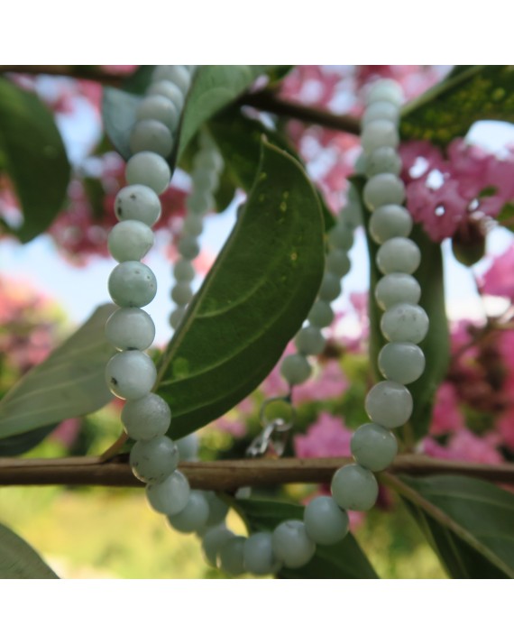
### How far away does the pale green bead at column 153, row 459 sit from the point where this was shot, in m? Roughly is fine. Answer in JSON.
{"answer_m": 0.16}

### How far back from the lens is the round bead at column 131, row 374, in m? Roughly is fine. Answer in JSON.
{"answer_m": 0.16}

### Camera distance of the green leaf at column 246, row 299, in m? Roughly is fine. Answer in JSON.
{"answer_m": 0.17}

